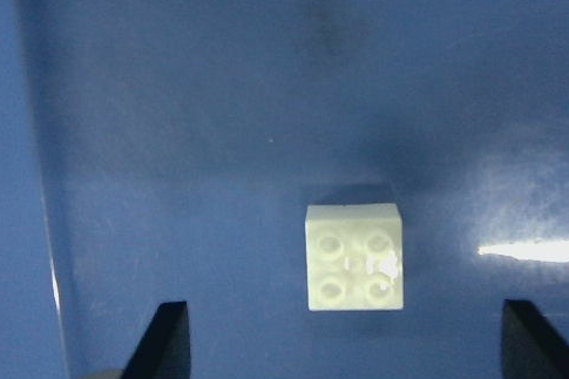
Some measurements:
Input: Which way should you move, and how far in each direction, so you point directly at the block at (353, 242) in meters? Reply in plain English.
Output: The offset is 0.004 meters to the right and 0.012 meters up.
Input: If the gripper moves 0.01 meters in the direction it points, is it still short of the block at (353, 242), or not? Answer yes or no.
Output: yes
